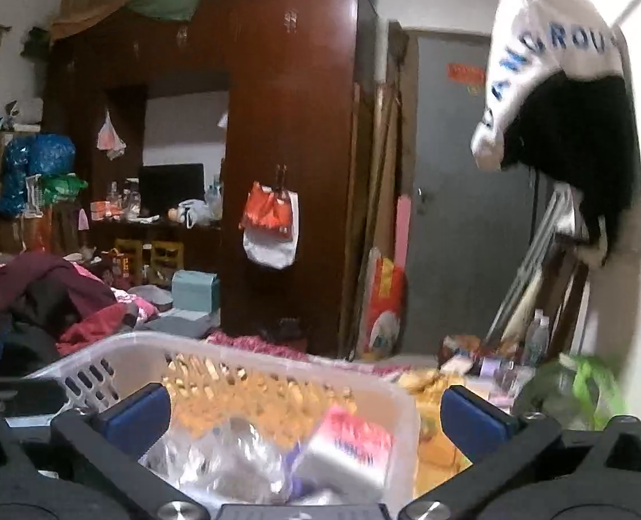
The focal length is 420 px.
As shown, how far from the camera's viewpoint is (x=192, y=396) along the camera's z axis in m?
0.388

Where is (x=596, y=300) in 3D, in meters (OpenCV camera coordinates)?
(0.897, 0.118, 1.163)

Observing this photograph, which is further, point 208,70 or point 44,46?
point 44,46

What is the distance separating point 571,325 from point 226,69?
236.4 cm

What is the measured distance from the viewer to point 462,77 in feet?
7.771

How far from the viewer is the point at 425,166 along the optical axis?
251.9 cm

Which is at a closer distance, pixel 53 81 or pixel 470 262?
pixel 470 262

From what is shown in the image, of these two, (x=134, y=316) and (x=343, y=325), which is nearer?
(x=134, y=316)

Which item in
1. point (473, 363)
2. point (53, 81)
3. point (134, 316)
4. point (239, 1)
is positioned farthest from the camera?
point (53, 81)

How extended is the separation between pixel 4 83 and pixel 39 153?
111.1 centimetres

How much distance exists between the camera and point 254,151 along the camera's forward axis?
8.141 ft

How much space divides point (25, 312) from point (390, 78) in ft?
8.324

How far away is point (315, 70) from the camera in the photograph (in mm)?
2299

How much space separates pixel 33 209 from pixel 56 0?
2.330 m

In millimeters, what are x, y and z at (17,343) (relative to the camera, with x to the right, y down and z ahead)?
(-753, 197, 846)

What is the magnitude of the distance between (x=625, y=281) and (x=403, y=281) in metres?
1.677

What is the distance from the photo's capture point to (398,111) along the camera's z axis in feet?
8.661

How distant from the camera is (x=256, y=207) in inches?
96.60

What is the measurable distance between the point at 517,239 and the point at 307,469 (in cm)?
251.9

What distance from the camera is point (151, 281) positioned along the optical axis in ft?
9.136

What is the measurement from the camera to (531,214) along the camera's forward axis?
94.03 inches

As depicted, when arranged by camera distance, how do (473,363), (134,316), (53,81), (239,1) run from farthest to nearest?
(53,81), (239,1), (473,363), (134,316)

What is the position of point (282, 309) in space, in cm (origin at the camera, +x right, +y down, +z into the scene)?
(-22.9, 29.4, 253.4)
